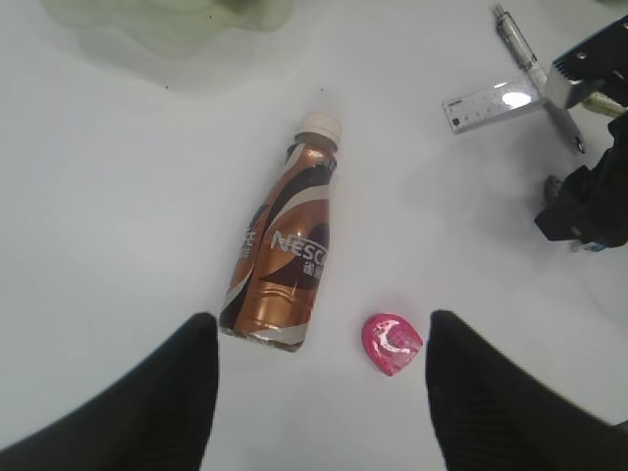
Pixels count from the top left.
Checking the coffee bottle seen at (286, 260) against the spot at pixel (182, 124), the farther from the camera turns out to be the spot at pixel (182, 124).
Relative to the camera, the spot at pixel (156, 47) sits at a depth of 0.37 meters.
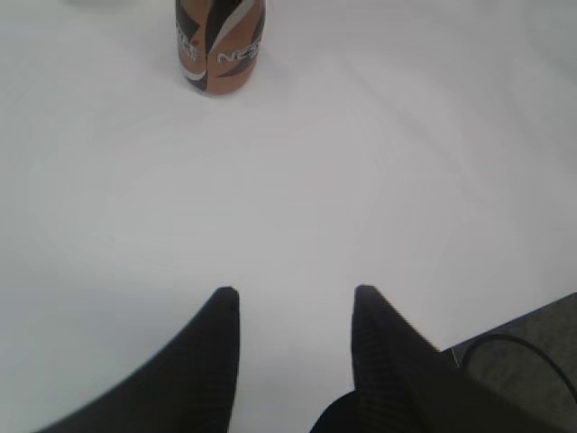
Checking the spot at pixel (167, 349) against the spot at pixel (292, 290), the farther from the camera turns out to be the spot at pixel (292, 290).
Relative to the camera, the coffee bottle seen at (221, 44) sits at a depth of 0.28 meters.
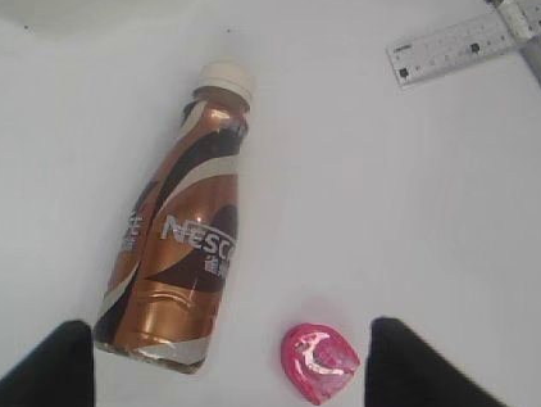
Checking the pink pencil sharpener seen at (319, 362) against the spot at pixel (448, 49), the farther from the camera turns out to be the spot at pixel (448, 49).
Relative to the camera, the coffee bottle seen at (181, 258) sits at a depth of 0.30 meters.
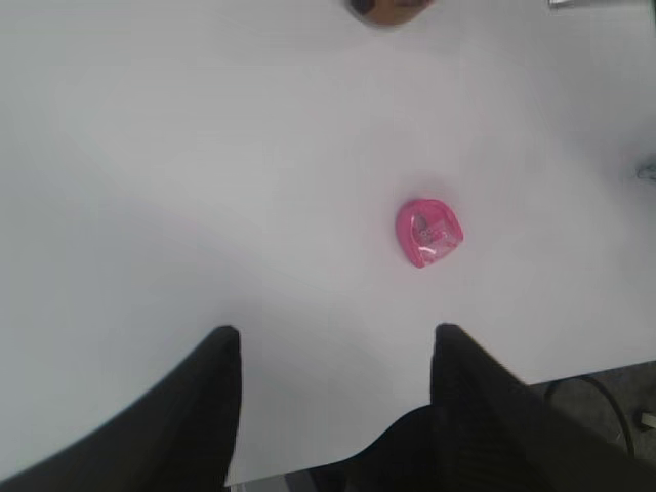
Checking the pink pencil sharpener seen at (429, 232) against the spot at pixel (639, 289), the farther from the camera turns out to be the spot at pixel (639, 289).
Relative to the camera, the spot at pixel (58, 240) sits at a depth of 0.27 meters.
